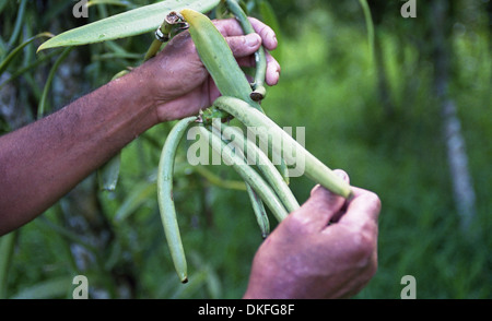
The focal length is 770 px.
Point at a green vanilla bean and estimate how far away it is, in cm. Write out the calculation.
Location: (168, 195)
Opposite edges: (171, 130), (182, 281)
Span in the image = sqrt((182 - 171)**2 + (281 - 130)**2) = 151 px
Physical span ~ 14.5 cm
Depth = focal length * physical span / span in the image = 770 * 14.5 / 151 = 73.9 cm
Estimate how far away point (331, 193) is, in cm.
70.4
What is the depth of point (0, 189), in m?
0.898
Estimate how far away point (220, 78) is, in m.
0.780
